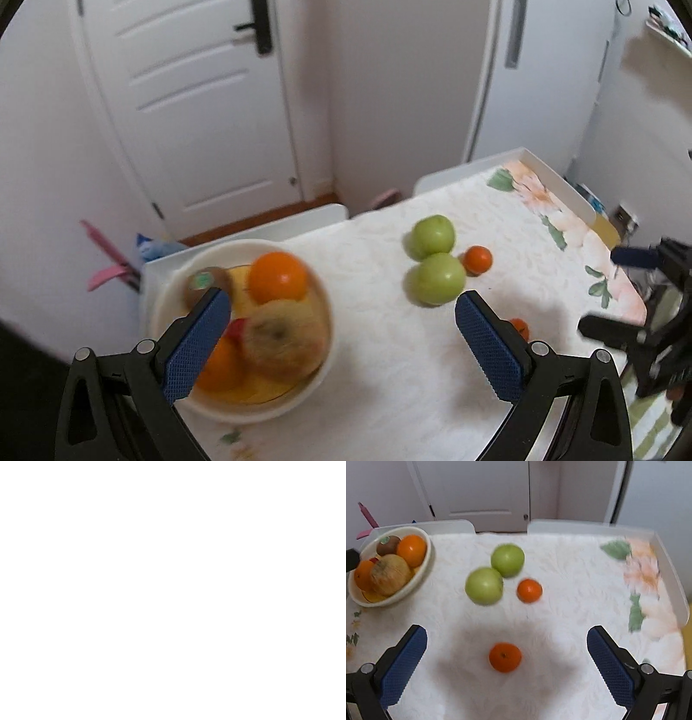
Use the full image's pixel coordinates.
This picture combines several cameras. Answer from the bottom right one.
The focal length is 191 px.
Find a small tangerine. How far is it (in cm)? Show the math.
Pixel: (528, 591)
Edges: (517, 587), (541, 595)
Span in the image = sqrt((541 - 517)^2 + (595 - 587)^2) = 25 px
Actual span: about 3.6 cm
Distance = focal length * actual span / span in the image = 191 * 3.6 / 25 = 27.5 cm
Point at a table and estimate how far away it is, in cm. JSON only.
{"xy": [567, 672], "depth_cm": 20.5}
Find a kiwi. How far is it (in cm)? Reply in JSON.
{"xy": [387, 545], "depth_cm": 32.9}
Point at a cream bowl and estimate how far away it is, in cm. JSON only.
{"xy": [426, 563], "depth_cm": 29.6}
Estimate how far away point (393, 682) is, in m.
0.063
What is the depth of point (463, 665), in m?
0.223
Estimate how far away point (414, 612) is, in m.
0.277
